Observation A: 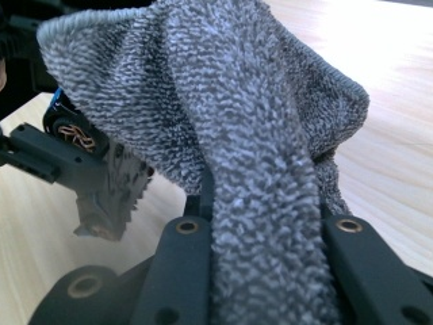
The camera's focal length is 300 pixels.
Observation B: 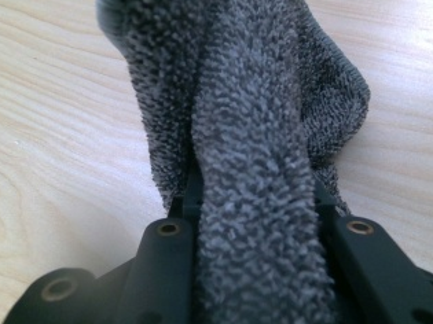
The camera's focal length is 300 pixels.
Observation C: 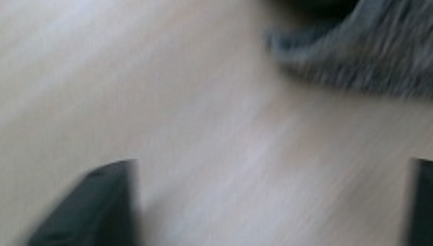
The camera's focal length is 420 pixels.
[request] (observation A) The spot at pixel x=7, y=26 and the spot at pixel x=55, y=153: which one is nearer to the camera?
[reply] The spot at pixel x=55, y=153
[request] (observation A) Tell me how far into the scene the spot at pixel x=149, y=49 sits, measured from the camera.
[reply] Around 93 mm
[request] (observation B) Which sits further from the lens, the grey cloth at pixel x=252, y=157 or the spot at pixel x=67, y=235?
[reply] The spot at pixel x=67, y=235
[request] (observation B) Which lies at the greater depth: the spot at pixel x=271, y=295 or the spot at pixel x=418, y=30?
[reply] The spot at pixel x=418, y=30
